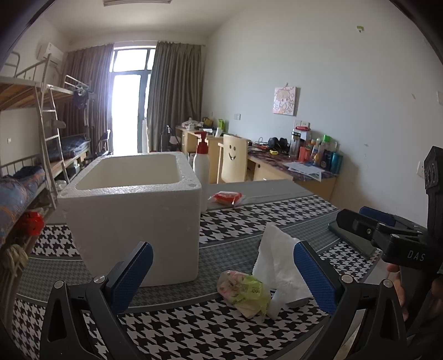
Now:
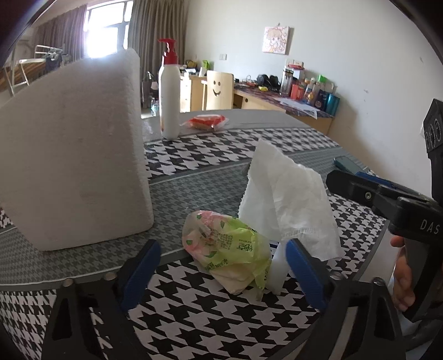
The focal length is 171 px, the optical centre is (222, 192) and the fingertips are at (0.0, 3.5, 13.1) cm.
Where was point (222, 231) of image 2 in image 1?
[242, 282]
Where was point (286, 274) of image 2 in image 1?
[280, 308]
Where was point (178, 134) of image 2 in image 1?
[206, 208]
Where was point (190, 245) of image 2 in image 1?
[222, 290]
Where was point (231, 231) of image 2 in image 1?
[247, 282]
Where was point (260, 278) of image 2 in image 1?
[264, 308]
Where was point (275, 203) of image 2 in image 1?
[275, 266]
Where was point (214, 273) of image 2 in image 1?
[237, 306]
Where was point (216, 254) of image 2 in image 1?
[238, 295]
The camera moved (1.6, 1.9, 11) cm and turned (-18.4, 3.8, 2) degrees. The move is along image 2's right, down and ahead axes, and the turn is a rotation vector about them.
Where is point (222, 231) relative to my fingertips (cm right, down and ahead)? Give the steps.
Same point in image 1: (242, 282)
Lens distortion: too large to triangulate
Depth ~ 13.7 cm
Right of the camera = (x - centre x) * depth / focal length = (222 - 222) * 13.7 / 171 = 0.0 cm
Down from the camera = (y - centre y) * depth / focal length = (231 - 192) * 13.7 / 171 = 3.1 cm
Offset = (right, down, depth) - fingertips = (0.0, 3.1, 13.7) - (0.0, 3.5, 13.1) = (0.0, -0.4, 0.6) cm
Between the fingers? maybe
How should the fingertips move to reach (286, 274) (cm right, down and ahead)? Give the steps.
Same point in image 1: (280, 308)
Lens distortion: too large to triangulate
Depth ~ 13.4 cm
Right of the camera ~ 5.8 cm
Down from the camera ~ 7.4 cm
Offset = (right, down, depth) - fingertips = (5.8, 7.4, 13.4) - (0.0, 3.5, 13.1) = (5.8, 3.9, 0.3) cm
Between the fingers? no
